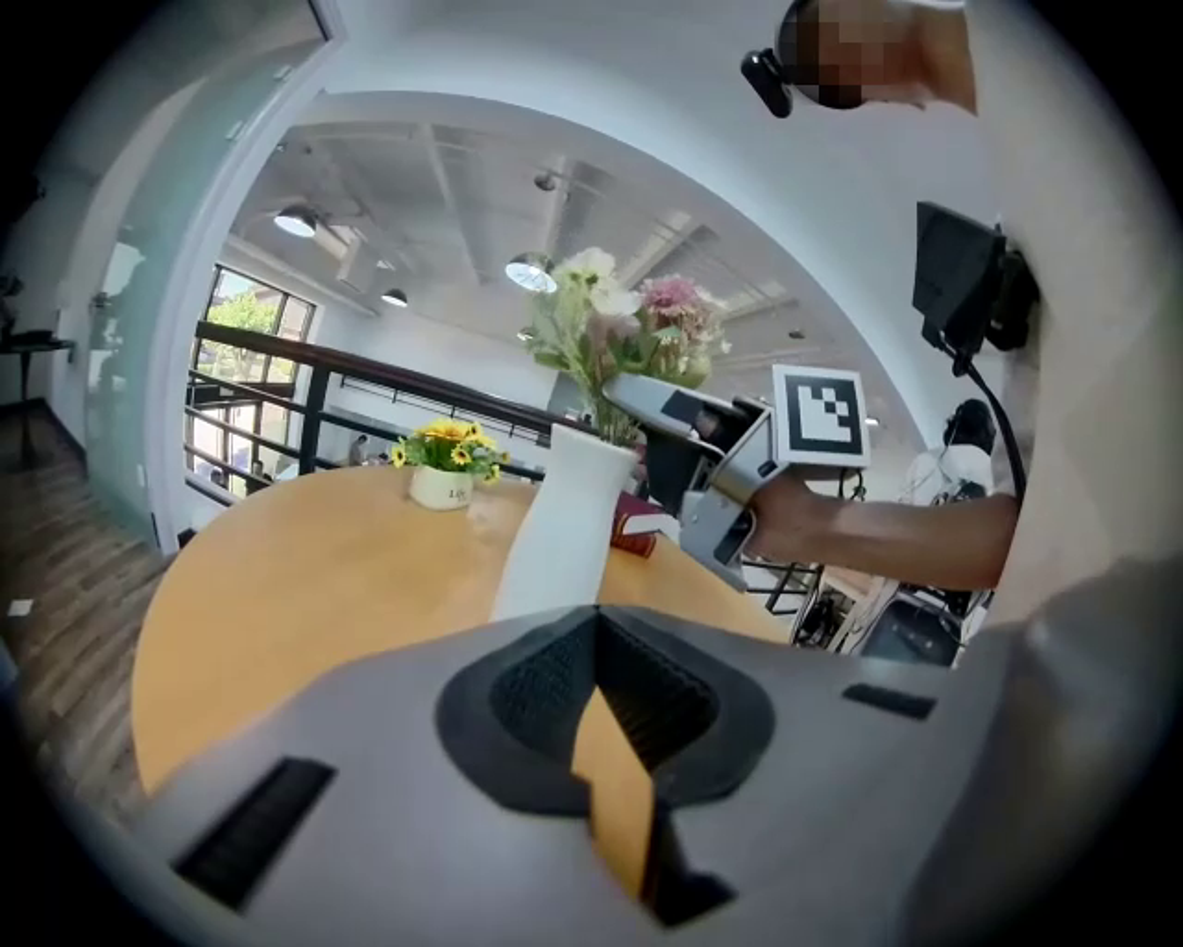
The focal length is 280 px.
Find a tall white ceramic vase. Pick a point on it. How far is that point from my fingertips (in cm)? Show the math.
Where the fingertips would meet: pixel (611, 603), depth ≈ 11.0 cm
Tall white ceramic vase: pixel (551, 528), depth ≈ 21.5 cm
Forward = object depth − fingertip depth = 21.5 − 11.0 = 10.5 cm
Right of the fingertips ≈ -4.0 cm
Down from the fingertips ≈ -1.1 cm
Total distance = √(forward² + right² + down²) = √(10.5² + (-4.0)² + (-1.1)²) = 11.3 cm
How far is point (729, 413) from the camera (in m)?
0.189
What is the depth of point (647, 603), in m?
0.430
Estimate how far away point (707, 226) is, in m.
0.989
